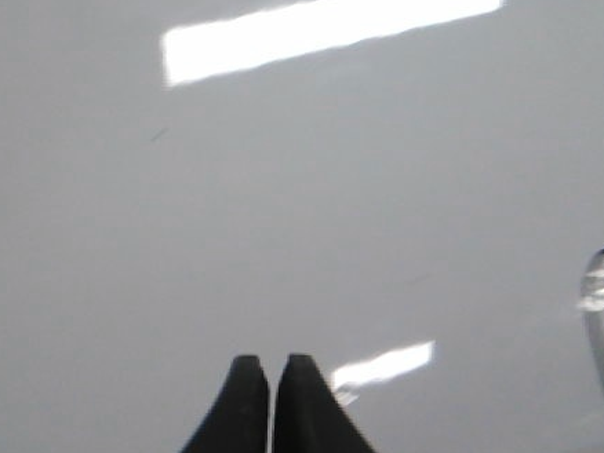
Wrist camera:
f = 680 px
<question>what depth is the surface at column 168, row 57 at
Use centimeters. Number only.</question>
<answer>38.5</answer>
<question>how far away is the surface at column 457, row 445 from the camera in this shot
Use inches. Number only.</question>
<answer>13.5</answer>
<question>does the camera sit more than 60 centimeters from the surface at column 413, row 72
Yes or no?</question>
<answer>No.</answer>
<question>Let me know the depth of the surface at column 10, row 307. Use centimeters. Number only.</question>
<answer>33.7</answer>
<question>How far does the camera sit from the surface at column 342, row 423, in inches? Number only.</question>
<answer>3.5</answer>
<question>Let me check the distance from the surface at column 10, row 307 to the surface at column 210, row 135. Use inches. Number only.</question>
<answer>5.4</answer>
